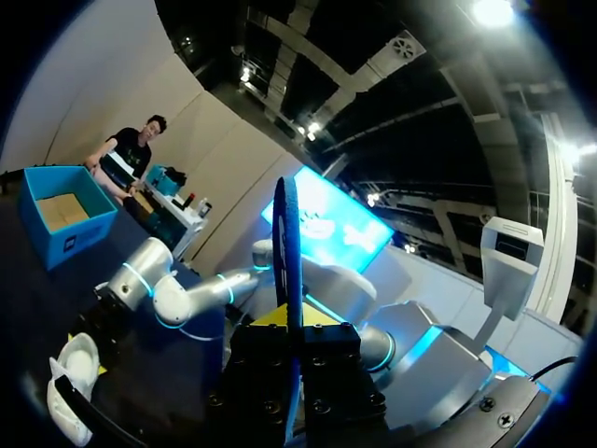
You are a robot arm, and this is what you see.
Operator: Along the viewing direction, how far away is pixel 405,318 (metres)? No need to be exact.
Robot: 0.4 m
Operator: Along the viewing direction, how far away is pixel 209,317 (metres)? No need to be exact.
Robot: 0.7 m
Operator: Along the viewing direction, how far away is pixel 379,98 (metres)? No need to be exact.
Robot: 2.9 m
